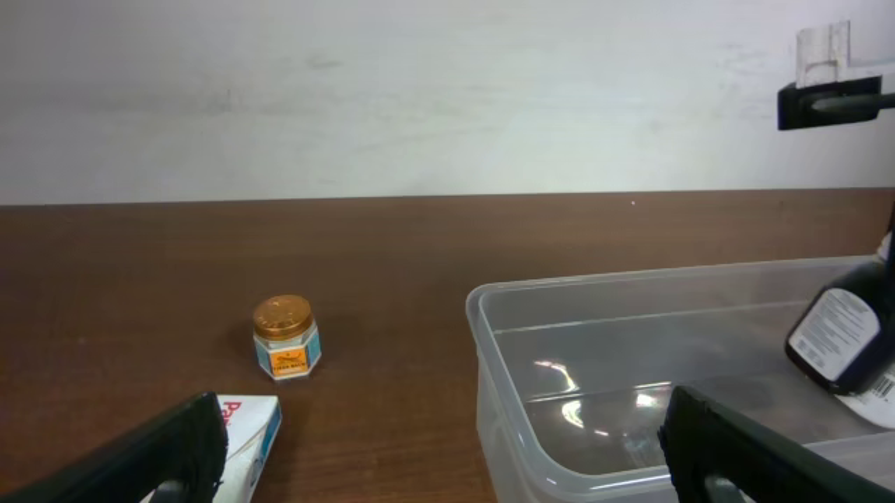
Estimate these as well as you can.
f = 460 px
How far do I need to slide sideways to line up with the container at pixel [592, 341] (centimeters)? Right by 9.3 centimeters.
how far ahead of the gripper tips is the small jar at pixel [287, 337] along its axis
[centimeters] 17.8 centimeters.
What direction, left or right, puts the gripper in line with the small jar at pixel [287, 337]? Left.
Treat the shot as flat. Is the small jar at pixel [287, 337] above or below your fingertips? Above.
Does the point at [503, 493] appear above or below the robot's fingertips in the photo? Below.
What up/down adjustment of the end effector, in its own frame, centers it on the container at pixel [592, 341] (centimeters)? Down by 11.1 centimeters.
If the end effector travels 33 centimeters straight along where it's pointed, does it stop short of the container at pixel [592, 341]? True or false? False.
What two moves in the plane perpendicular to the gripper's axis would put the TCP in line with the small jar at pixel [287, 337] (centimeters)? Left by 10.9 centimeters; down by 11.4 centimeters.
